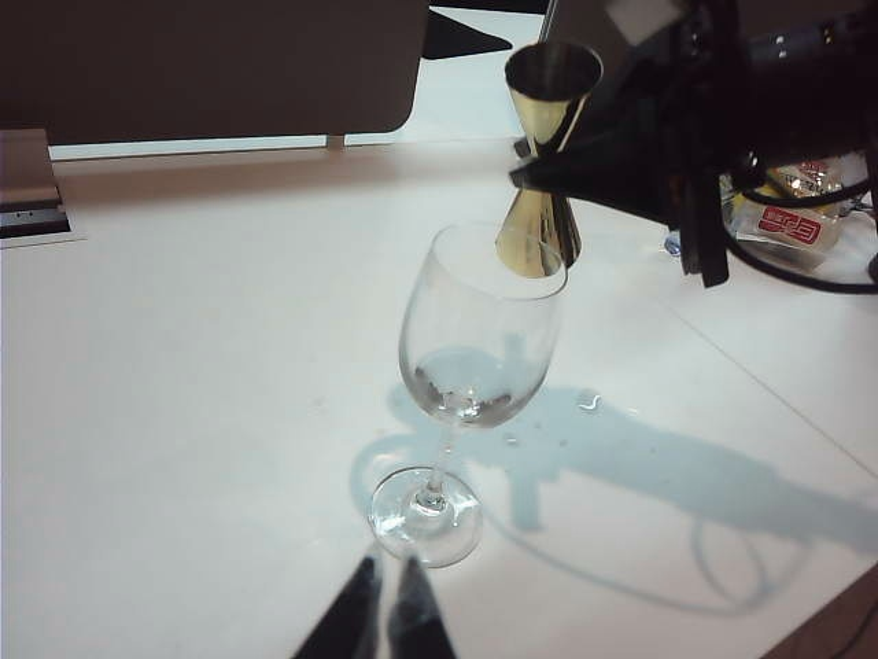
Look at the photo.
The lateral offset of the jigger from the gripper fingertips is 5 cm right.
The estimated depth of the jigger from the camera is 28 cm.
